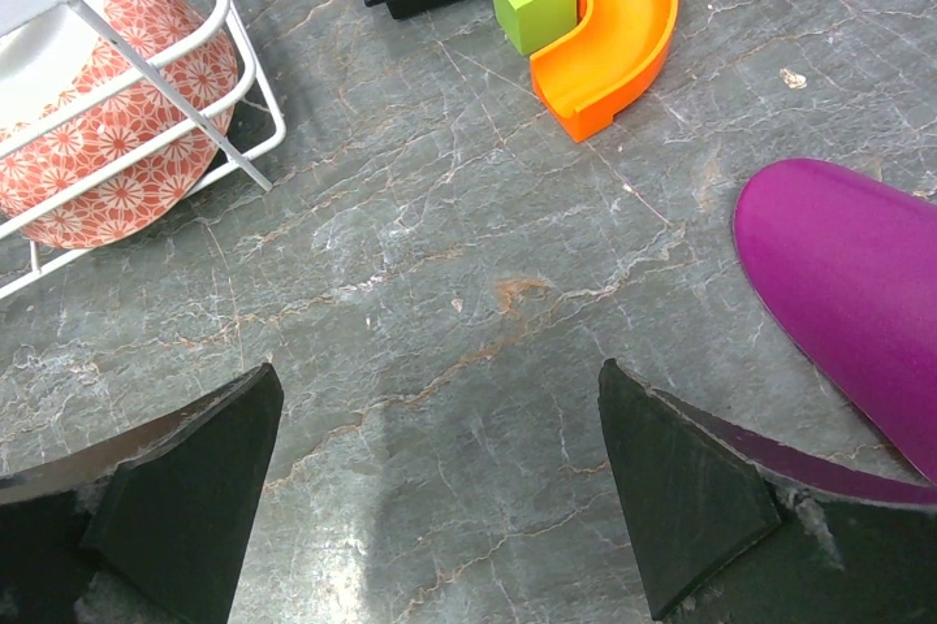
[request] Camera view: the green cube left or right of the gripper?
[reply] Right.
[request] can u tell if the purple scoop is left or right of gripper
[reply] Right.
